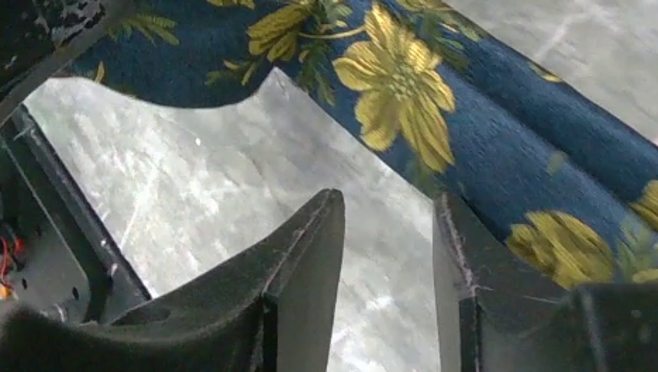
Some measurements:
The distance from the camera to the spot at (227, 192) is 224 millimeters.
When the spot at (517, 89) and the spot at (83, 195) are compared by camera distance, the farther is the spot at (83, 195).
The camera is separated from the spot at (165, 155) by 248 millimeters.
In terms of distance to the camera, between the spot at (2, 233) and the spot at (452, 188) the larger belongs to the spot at (2, 233).
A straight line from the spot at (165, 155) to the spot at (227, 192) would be 39 millimeters long.
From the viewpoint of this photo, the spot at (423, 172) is 151 millimeters away.
